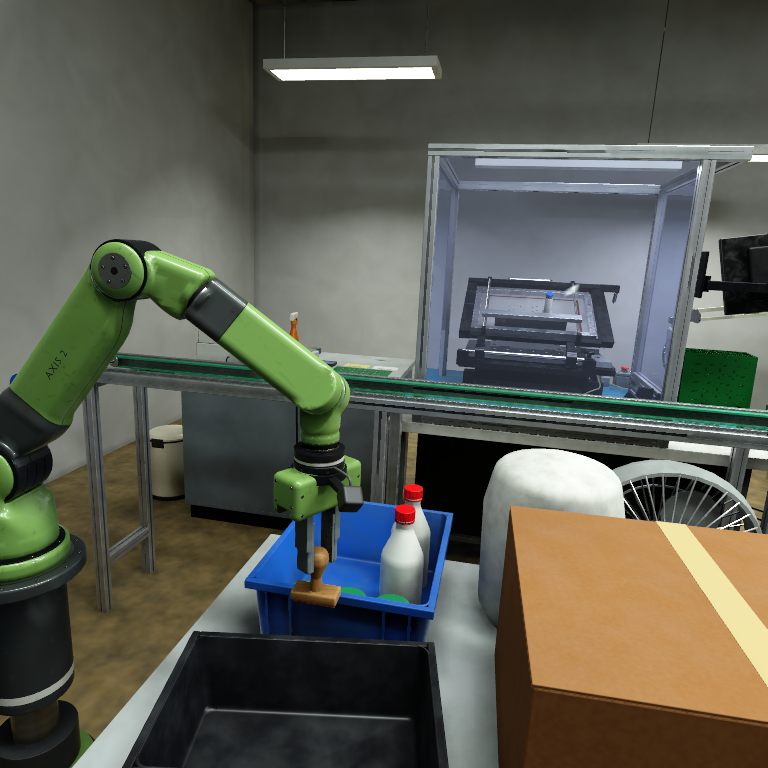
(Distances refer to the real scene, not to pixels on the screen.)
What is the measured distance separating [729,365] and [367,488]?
5.603ft

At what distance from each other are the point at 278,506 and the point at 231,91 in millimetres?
5210

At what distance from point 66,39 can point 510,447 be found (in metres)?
3.26

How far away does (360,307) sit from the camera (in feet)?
18.30

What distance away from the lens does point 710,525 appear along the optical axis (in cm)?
114.9

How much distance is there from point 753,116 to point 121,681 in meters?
5.71

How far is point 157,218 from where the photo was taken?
4.06m

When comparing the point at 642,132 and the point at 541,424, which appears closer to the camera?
the point at 541,424

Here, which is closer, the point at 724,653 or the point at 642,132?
the point at 724,653

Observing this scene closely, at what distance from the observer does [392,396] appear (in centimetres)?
175.2

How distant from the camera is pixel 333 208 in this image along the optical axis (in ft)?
17.80

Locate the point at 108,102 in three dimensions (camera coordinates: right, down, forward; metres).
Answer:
(-1.709, -1.747, 3.467)

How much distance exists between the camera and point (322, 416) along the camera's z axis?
66.9 cm

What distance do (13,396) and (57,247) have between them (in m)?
2.94

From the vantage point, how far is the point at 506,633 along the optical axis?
0.72 metres

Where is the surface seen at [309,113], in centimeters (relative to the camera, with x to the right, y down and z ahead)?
(-70.5, -255.9, 528.6)

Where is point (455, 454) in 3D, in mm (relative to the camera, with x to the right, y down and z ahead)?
(318, 313, 2481)

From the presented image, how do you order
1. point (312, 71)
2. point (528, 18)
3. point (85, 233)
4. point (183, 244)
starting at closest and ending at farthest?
point (85, 233) → point (312, 71) → point (183, 244) → point (528, 18)

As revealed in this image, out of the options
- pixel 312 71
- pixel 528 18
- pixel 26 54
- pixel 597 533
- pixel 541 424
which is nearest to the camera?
pixel 597 533

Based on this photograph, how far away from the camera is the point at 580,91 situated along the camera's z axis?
4791 millimetres

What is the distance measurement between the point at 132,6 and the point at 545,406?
3727 mm

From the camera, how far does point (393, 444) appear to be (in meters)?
2.06

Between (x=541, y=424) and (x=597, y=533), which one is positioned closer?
(x=597, y=533)
